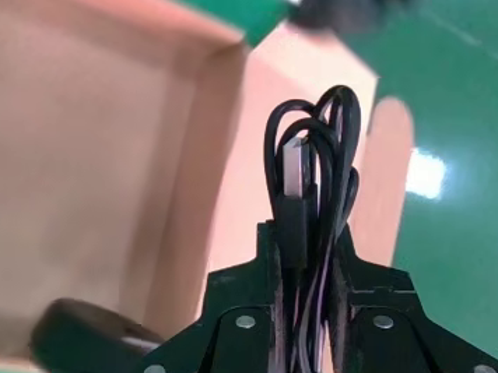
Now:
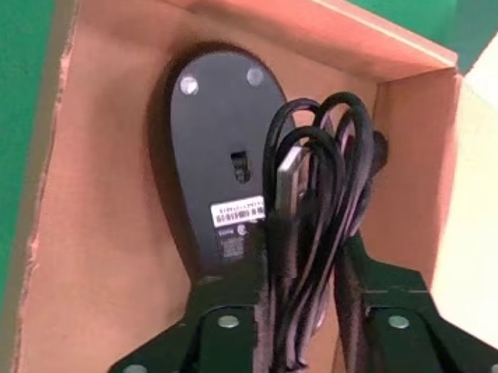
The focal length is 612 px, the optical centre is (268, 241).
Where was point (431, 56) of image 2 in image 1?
[225, 34]
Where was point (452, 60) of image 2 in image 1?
[241, 39]
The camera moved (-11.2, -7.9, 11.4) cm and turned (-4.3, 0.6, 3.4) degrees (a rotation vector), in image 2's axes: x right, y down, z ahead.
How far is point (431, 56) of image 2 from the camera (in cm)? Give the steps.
Same point in image 1: (225, 34)
Lens distortion: small
Without the rotation = (225, 34) rotated by (4.3, -0.6, -3.4) degrees = (203, -16)
Disparity in x = 203 - 431 = -228 px
Pixels from centre = 203 - 268 = -65 px
Depth = (focal length * move right - pixels from centre * move ahead) / disparity = (612 * (-11.2) - (-65) * 11.4) / (-228) = (-6854.4 - (-741)) / (-228) = -6113.4 / (-228) = 26.8 cm
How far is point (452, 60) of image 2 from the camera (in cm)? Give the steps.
Same point in image 1: (241, 39)
Lens distortion: small
Without the rotation = (241, 39) rotated by (4.3, -0.6, -3.4) degrees = (220, -11)
Disparity in x = 220 - 452 = -232 px
Pixels from centre = 220 - 268 = -48 px
Depth = (focal length * move right - pixels from centre * move ahead) / disparity = (612 * (-11.2) - (-48) * 11.4) / (-232) = (-6854.4 - (-547.2)) / (-232) = -6307.2 / (-232) = 27.2 cm
